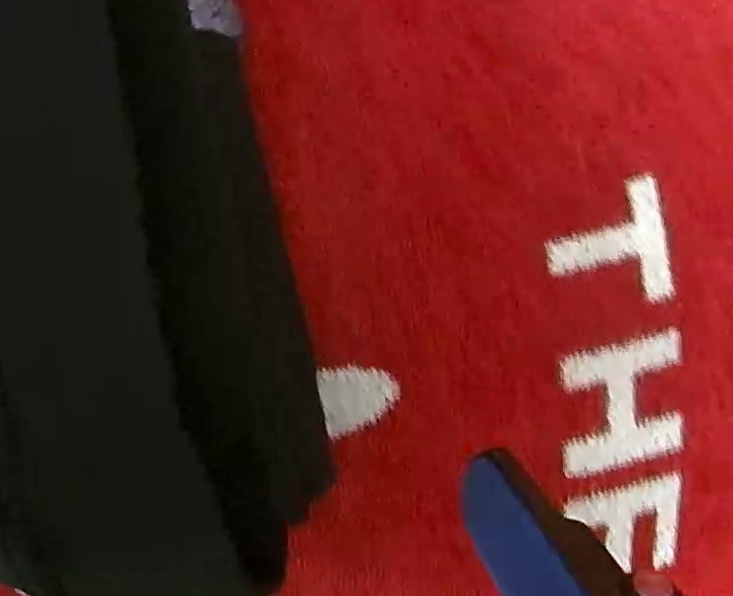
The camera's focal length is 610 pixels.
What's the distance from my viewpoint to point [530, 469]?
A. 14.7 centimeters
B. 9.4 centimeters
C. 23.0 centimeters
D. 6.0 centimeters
A

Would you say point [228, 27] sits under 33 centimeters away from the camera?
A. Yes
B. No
A

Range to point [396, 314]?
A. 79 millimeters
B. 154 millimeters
B

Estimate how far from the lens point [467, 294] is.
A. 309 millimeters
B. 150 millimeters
B

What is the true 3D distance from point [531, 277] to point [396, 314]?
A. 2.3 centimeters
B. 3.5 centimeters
B

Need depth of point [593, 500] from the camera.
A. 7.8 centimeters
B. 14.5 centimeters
B

